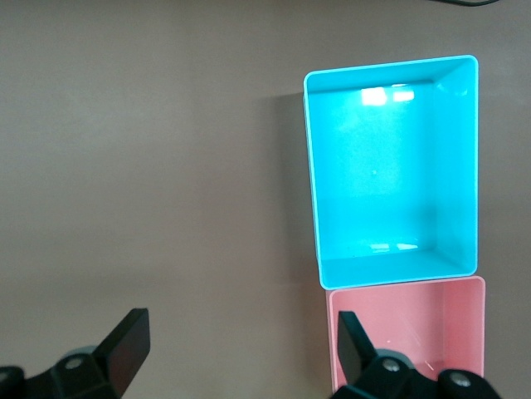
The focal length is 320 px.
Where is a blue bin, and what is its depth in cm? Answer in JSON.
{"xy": [392, 128], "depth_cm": 55.0}
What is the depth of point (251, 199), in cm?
56.8
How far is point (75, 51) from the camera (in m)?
0.529
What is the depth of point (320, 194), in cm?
57.0
